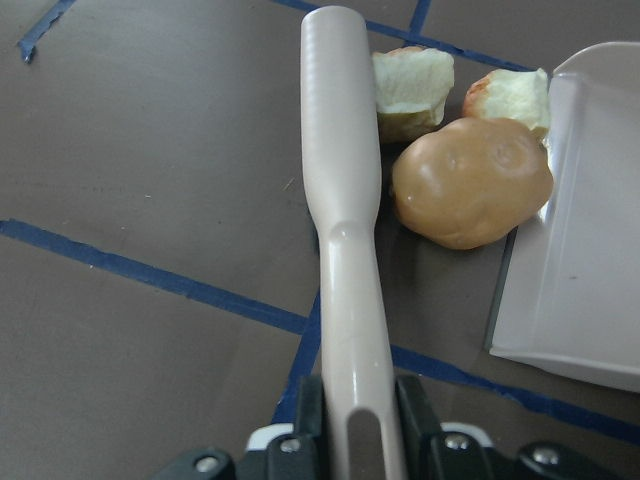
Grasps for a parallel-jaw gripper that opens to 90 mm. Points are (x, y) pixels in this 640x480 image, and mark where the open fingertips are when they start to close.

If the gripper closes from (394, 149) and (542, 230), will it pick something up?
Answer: Yes

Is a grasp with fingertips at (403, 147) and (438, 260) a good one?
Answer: Yes

